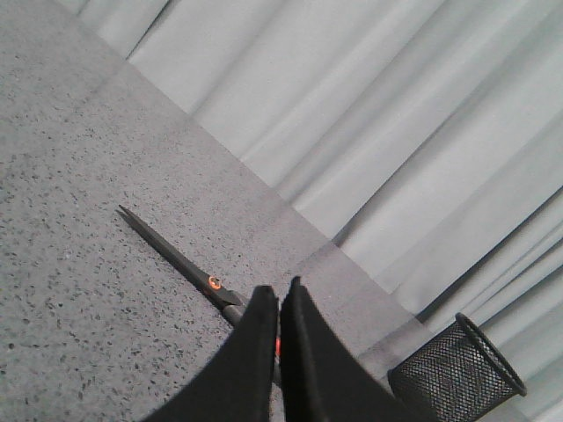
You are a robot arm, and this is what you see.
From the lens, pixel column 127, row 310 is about 23 cm away.
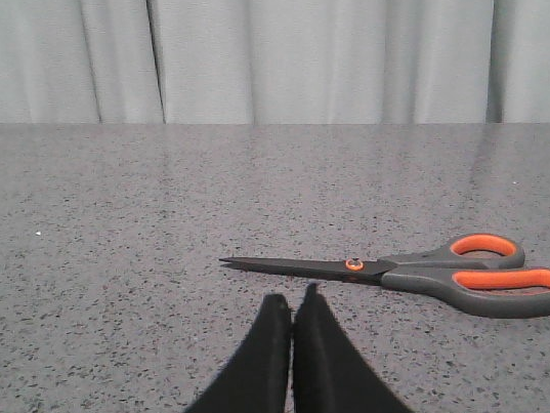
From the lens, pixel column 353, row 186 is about 43 cm away.
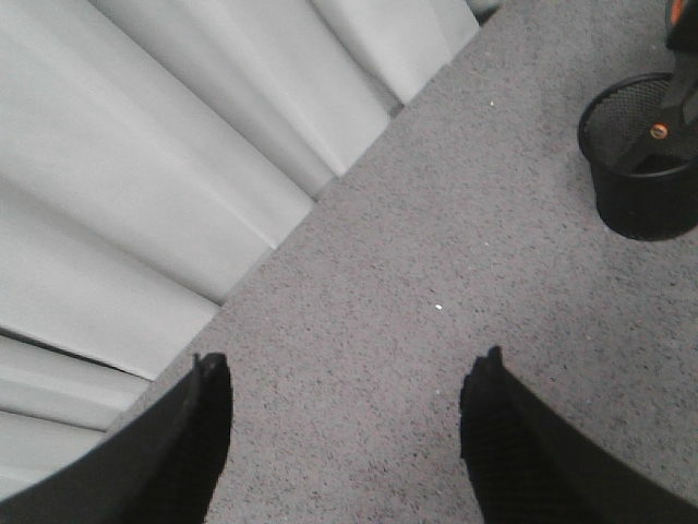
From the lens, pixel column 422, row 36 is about 57 cm away.
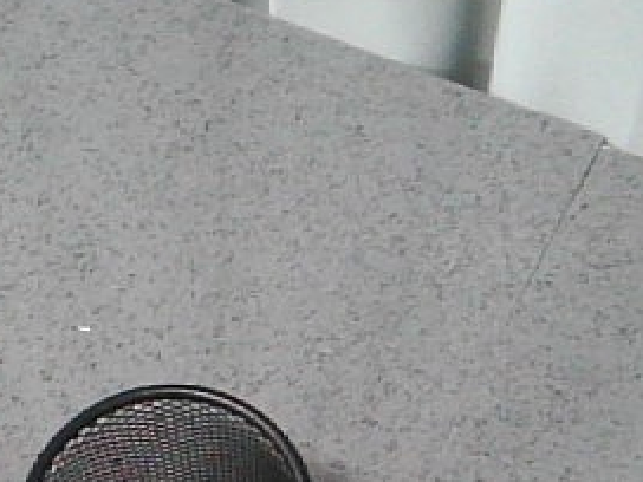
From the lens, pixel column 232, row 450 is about 37 cm away.
